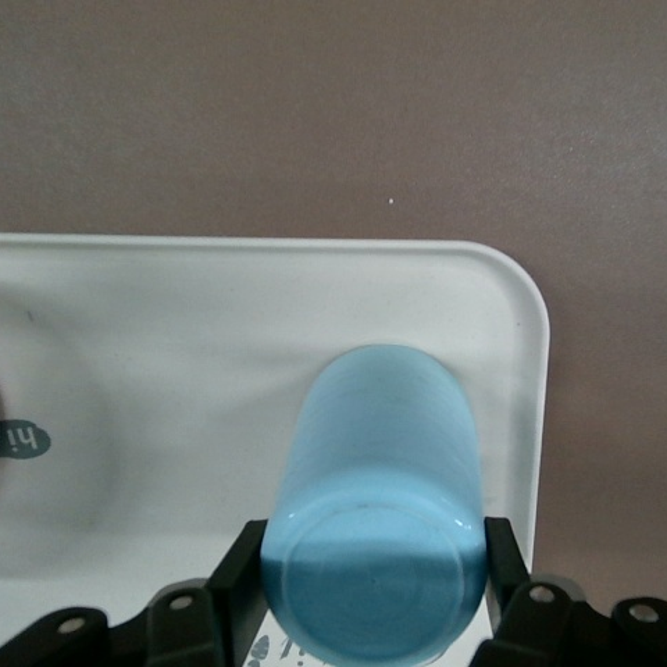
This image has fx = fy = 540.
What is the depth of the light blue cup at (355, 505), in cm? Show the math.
Actual size ~ 5.2 cm
Edge pixels: (275, 505), (481, 505)
Apparent size = 481 - 275 = 206 px
Distance from the camera = focal length * actual size / apparent size = 540 * 5.2 / 206 = 13.6 cm
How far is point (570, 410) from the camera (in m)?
0.211
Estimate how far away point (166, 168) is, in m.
0.187
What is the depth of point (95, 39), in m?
0.177
